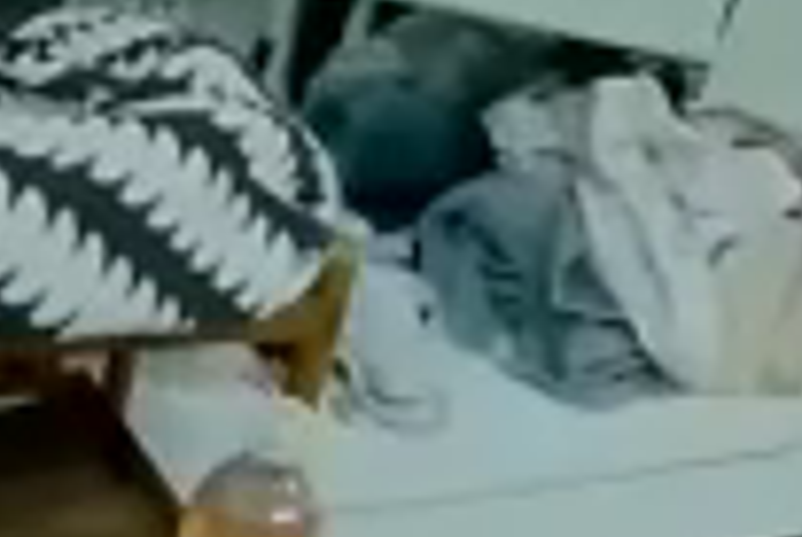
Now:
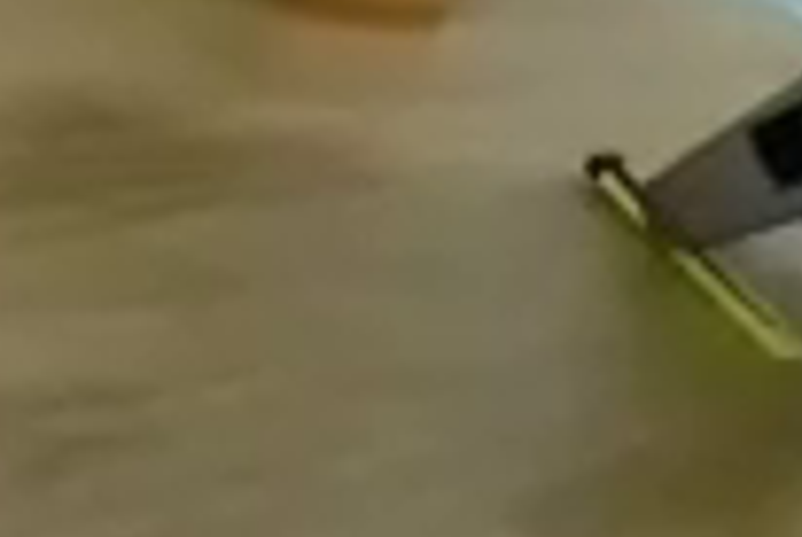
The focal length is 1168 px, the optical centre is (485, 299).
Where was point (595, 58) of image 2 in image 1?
out of view
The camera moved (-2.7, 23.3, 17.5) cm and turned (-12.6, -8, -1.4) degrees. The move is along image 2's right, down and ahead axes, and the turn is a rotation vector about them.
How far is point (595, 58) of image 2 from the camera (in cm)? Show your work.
Same point in image 1: out of view, so can't triangulate
Estimated depth ≈ 48.0 cm
